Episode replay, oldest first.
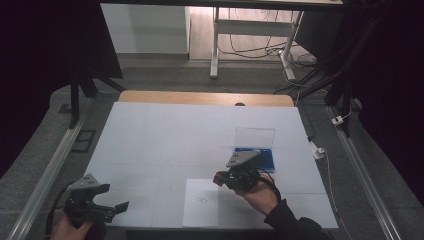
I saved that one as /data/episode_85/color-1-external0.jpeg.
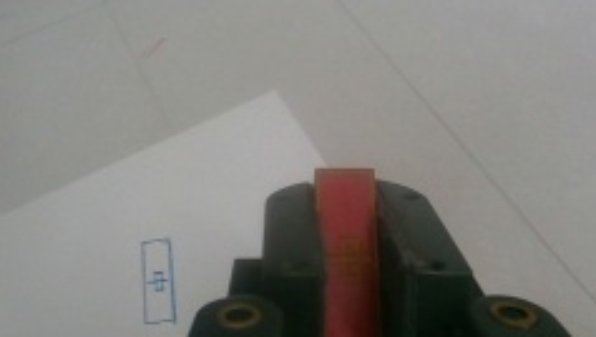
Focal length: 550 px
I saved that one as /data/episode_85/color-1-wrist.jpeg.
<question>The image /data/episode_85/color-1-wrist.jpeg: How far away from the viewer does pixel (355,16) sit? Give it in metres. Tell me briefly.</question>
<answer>Roughly 0.241 meters from the viewpoint.</answer>
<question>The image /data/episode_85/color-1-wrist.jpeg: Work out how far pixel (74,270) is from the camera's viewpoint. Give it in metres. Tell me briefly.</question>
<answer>0.185 meters or so.</answer>
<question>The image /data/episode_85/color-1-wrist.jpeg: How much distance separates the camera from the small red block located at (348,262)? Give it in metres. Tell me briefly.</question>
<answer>0.094 meters, roughly.</answer>
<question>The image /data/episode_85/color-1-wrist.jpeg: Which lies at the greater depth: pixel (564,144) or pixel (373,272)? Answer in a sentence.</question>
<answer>Pixel (564,144) is the more distant one.</answer>
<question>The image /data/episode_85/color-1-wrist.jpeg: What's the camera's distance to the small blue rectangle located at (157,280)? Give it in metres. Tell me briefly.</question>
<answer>Somewhere near 0.182 meters.</answer>
